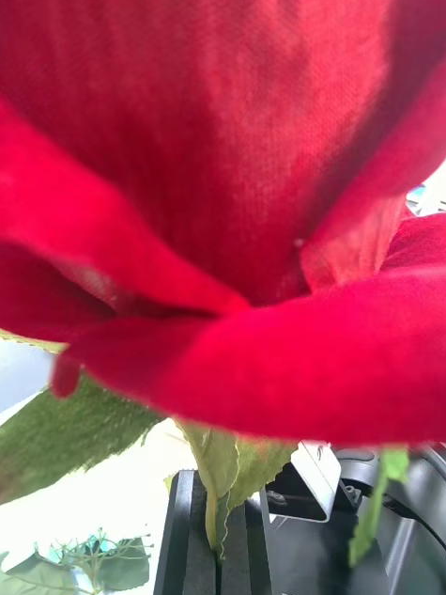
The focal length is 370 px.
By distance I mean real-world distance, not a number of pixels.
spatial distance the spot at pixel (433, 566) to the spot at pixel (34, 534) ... 43.4 cm
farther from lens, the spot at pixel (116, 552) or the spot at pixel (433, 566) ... The spot at pixel (116, 552)
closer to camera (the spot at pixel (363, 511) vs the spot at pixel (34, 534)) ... The spot at pixel (363, 511)
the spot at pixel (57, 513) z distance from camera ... 44.8 cm
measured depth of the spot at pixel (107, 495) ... 49.4 cm
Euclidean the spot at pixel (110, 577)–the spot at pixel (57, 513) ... 10.5 cm
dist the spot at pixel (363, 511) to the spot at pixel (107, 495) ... 43.5 cm
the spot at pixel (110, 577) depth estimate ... 39.2 cm
